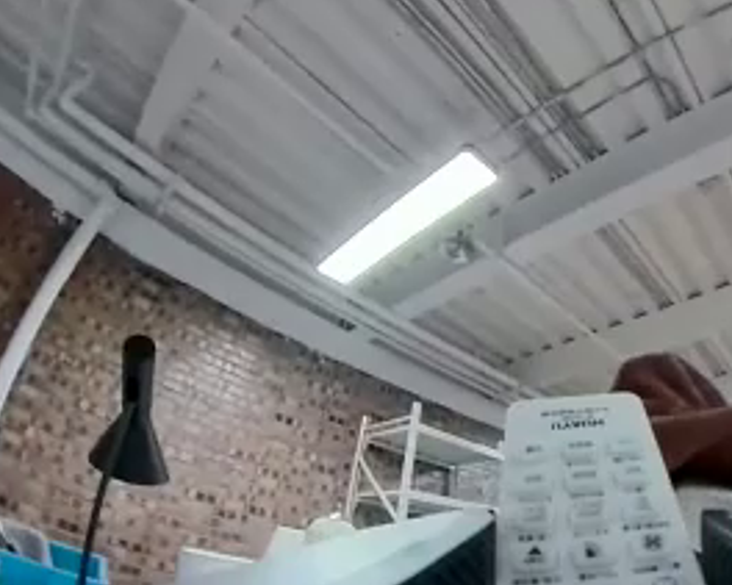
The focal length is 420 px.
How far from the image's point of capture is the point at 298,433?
292.0 centimetres

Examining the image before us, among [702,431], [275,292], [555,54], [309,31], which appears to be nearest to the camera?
[702,431]

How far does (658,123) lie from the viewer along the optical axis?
1689 mm

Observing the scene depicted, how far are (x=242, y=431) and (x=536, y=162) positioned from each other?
235.4cm

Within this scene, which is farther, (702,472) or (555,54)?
(555,54)

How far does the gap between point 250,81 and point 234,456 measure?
2060 millimetres

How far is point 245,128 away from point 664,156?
2.299m

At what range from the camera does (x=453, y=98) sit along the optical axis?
203.9cm

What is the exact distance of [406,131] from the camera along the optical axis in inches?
90.08

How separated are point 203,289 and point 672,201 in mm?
2981

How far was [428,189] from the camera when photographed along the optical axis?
1.770 m

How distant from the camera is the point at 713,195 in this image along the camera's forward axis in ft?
6.050

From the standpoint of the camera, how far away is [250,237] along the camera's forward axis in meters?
2.721

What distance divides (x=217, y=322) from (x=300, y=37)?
1.738m

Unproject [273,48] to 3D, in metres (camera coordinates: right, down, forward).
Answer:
(-0.538, -1.177, 2.130)

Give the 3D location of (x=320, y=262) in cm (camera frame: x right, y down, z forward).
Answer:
(-23.8, -15.7, 237.0)

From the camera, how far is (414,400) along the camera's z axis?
3.545 meters

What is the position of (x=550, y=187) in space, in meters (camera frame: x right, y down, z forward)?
(0.967, -0.606, 2.161)

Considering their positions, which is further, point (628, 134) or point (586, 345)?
point (586, 345)

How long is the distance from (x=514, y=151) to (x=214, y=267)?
6.752ft

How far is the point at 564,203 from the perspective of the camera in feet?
6.619

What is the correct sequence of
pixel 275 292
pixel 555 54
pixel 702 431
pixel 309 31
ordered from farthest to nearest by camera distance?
1. pixel 275 292
2. pixel 309 31
3. pixel 555 54
4. pixel 702 431

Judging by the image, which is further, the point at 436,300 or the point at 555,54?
the point at 436,300
